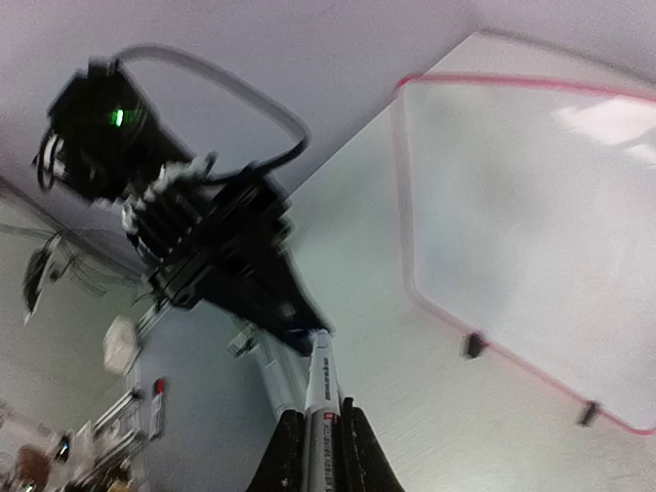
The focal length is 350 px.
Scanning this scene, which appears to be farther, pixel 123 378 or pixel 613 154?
pixel 123 378

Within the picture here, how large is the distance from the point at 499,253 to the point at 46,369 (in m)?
1.33

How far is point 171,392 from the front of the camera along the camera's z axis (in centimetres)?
68.5

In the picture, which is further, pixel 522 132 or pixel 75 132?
pixel 522 132

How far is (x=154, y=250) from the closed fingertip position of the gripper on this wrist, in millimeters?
90

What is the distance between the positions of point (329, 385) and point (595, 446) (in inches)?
13.58

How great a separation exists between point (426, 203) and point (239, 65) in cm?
48.3

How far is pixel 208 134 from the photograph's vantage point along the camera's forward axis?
673 millimetres

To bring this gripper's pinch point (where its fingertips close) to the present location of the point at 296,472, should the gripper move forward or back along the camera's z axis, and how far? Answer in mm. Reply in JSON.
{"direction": "back", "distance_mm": 27}

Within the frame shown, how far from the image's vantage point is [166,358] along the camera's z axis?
29.94 inches

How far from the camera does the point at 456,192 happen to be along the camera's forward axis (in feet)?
1.03

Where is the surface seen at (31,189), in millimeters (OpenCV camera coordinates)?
(-614, -122, 570)

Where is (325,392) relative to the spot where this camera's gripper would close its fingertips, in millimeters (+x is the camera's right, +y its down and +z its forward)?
(-1, -6, 9)

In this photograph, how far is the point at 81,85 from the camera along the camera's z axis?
0.17 m

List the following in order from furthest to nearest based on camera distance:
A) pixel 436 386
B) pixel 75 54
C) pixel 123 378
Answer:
pixel 123 378 → pixel 75 54 → pixel 436 386

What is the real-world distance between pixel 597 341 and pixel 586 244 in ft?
0.30

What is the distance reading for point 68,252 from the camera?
2.319 feet

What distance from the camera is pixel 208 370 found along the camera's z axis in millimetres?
649

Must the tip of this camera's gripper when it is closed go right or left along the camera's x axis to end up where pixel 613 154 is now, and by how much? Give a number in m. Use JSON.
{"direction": "right", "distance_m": 0.195}

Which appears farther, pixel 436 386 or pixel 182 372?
pixel 182 372

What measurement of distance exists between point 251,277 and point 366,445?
136 mm

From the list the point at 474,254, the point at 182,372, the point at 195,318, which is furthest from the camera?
the point at 195,318

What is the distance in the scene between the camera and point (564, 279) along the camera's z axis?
0.25m

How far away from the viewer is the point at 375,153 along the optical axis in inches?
26.90

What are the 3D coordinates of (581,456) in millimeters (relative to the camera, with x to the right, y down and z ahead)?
(265, 213, 245)

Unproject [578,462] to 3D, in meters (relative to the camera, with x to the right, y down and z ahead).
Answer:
(0.262, 0.219, 0.244)

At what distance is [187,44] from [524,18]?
699 millimetres
